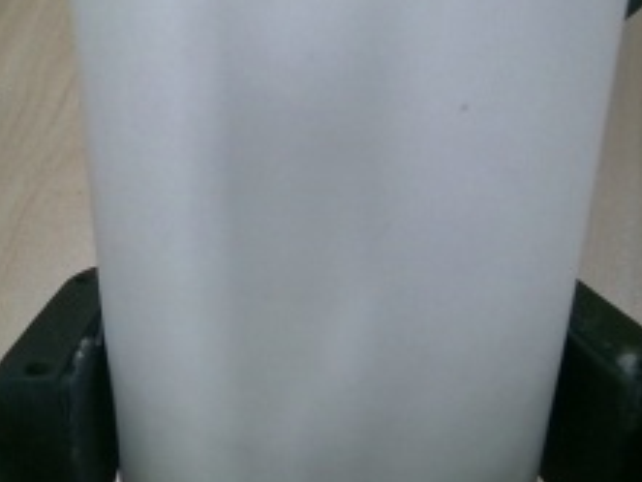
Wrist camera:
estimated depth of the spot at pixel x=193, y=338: 0.059 meters
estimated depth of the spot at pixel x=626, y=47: 0.188 meters
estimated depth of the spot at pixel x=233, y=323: 0.057 meters
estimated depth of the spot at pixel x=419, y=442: 0.062 meters
